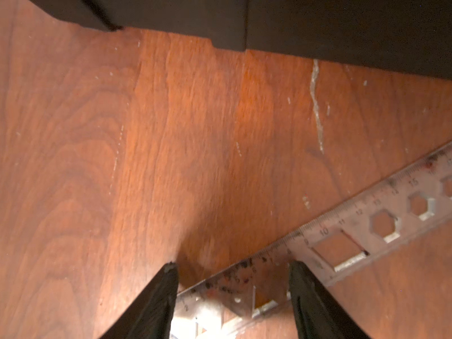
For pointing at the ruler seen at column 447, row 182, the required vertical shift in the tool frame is up.
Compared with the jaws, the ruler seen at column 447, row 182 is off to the right.
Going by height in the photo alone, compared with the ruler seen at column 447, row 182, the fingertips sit lower.
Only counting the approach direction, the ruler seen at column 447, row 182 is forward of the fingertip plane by 2.0 centimeters.
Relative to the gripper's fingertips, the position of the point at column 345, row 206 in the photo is higher.
